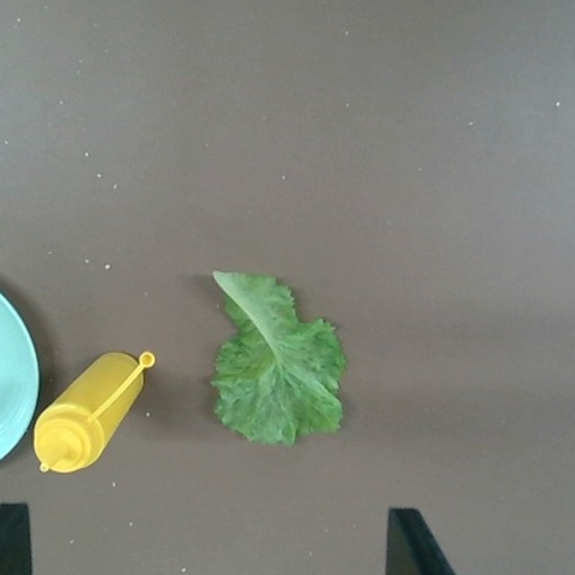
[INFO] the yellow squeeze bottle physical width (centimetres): 4.4
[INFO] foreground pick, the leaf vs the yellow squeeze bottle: yellow squeeze bottle
